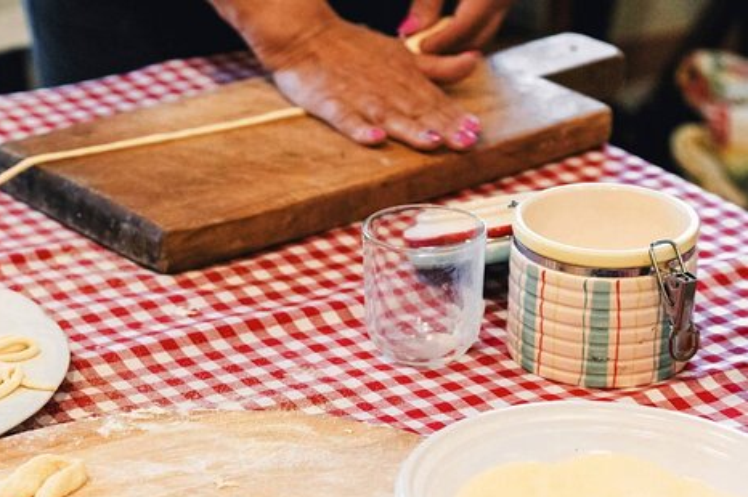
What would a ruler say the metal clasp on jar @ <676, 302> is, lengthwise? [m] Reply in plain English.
The maximum extent of the metal clasp on jar @ <676, 302> is roughly 0.07 metres.
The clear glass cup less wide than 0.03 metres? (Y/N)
N
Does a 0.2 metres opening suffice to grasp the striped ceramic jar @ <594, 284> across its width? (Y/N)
Y
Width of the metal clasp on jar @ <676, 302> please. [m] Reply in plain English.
The true width of the metal clasp on jar @ <676, 302> is 0.02 metres.
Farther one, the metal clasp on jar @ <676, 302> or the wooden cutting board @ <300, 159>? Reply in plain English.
Comparing the wooden cutting board @ <300, 159> and the metal clasp on jar @ <676, 302>, the more distant object is the wooden cutting board.
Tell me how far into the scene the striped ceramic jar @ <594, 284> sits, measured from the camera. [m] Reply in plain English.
By my estimate, the striped ceramic jar @ <594, 284> is 1.31 metres from the camera.
